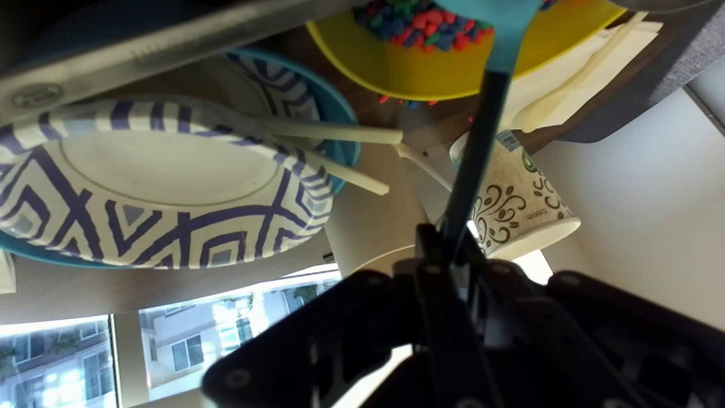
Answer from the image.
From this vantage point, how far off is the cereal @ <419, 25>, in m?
Approximately 0.185 m.
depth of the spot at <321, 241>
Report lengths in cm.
Approximately 50.2 cm.
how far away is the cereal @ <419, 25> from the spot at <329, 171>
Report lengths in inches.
Approximately 3.5 in.
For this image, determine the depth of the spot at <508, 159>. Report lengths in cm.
Approximately 36.3 cm.
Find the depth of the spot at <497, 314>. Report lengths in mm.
Approximately 111 mm.
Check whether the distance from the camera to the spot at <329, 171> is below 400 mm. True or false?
True.
